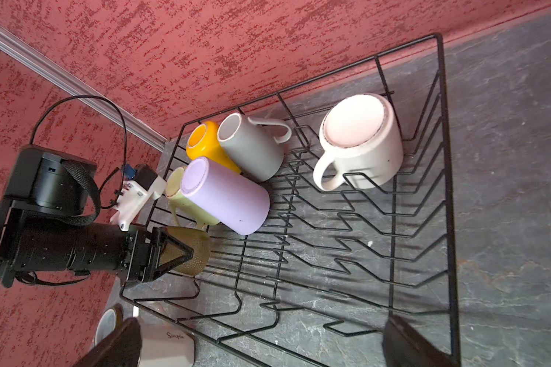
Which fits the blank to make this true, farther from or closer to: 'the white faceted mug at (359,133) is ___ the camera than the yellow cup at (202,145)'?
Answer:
closer to
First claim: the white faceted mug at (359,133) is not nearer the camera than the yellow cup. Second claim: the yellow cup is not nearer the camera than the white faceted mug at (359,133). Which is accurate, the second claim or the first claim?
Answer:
the second claim
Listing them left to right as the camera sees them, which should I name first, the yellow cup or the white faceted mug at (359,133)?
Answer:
the yellow cup
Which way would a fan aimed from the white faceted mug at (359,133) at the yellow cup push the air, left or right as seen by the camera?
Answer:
left
